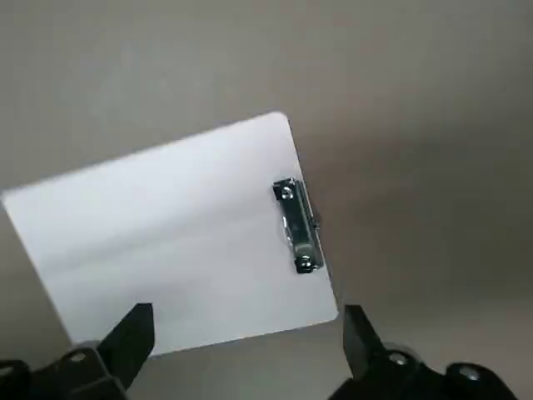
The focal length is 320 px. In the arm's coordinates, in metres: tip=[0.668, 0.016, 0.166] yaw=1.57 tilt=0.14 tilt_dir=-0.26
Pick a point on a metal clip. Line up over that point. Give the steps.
Metal clip: pixel (297, 225)
Going straight down, the gripper lands at: (268, 212)
Error right in the picture ~ 0.029 m
Error up in the picture ~ -0.010 m
Picture right, in the arm's axes = (cos(yaw), sin(yaw)) = (cos(1.57), sin(1.57)) = (0.001, 1.000)
Picture up, in the arm's axes = (-sin(yaw), cos(yaw)) = (-1.000, 0.001)
Move = error right * picture right + error up * picture up = 0.029 * (0.001, 1.000) + (-0.010) * (-1.000, 0.001) = (0.010, 0.029) m
New position = tip + move = (0.668, 0.016) + (0.010, 0.029) = (0.678, 0.045) m
Length of the move = sqrt(0.010**2 + 0.029**2) = 0.031 m
Lined up before moving (within 0.02 m)? 0.031 >= 0.02, so no
